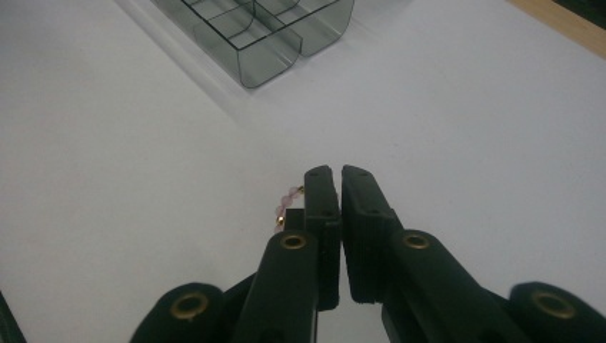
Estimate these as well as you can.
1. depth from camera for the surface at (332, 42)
Approximately 28.6cm.
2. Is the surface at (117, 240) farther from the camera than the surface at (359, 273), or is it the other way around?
The surface at (117, 240).
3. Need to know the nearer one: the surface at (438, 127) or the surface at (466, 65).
The surface at (438, 127).
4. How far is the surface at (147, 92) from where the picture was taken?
Approximately 24.2cm.
